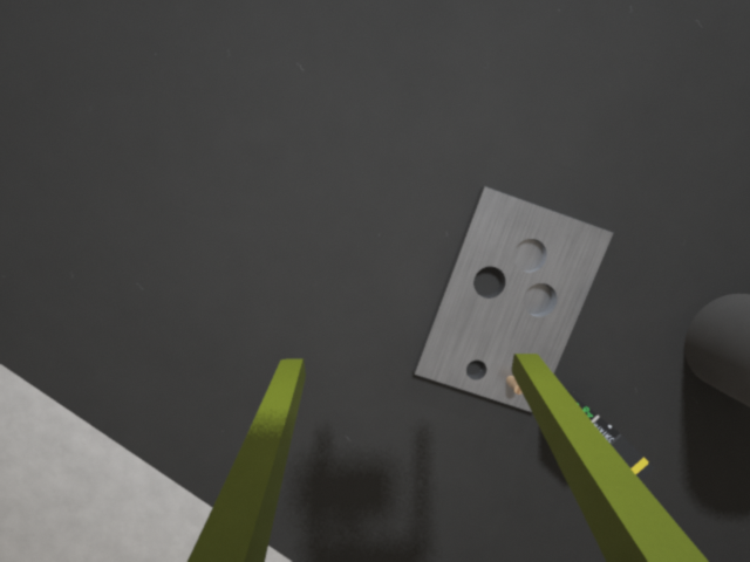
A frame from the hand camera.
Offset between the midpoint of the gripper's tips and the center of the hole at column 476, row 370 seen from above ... 0.095 m
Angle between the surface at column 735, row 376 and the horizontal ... 86°
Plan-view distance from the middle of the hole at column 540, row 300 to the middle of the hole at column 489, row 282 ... 0.040 m
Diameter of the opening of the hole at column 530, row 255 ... 0.024 m
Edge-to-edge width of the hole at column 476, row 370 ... 0.016 m
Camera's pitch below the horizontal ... 82°
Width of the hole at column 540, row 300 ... 0.025 m
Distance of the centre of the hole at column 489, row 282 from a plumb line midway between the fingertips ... 0.076 m
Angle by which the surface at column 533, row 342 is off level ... 0°
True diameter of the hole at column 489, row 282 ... 0.024 m
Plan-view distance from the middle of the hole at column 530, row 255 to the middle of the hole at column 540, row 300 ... 0.034 m
